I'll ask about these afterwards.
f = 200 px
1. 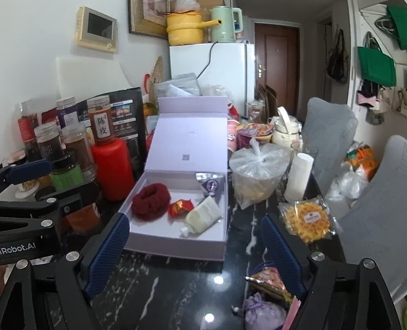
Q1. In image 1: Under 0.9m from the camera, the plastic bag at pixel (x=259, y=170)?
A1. Yes

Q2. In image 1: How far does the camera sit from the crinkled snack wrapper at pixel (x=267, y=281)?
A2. 0.246m

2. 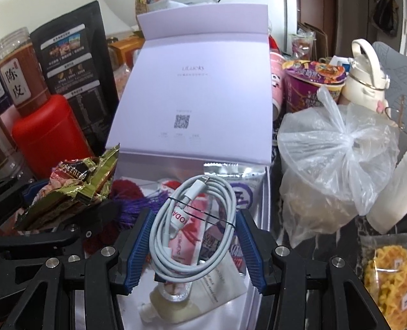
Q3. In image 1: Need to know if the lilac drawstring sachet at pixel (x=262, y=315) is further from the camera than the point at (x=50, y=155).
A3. No

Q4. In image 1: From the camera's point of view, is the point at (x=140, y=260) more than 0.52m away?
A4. No

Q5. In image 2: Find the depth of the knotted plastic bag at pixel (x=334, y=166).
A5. 0.156m

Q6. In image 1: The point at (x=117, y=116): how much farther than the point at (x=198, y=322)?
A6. 0.286m

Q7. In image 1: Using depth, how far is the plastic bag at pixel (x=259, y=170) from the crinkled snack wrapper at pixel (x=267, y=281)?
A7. 0.255m

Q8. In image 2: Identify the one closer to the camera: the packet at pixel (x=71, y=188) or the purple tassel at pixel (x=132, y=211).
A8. The packet

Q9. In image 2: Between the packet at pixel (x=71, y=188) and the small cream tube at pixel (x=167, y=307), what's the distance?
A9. 0.129m

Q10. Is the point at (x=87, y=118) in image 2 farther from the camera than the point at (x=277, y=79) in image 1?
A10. No

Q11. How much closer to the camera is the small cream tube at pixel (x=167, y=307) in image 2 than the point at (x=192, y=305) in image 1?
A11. 0.118m

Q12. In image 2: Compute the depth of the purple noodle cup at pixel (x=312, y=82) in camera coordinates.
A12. 0.271m

